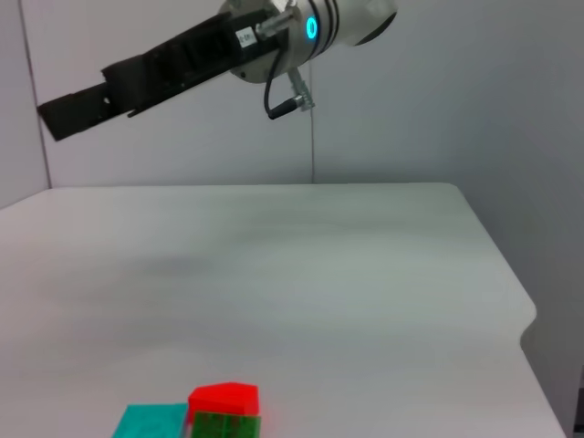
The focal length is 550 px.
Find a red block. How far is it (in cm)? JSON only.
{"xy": [235, 399], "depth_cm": 28.1}
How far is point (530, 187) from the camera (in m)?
0.79
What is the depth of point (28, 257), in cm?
54.7
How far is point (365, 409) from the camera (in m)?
0.29
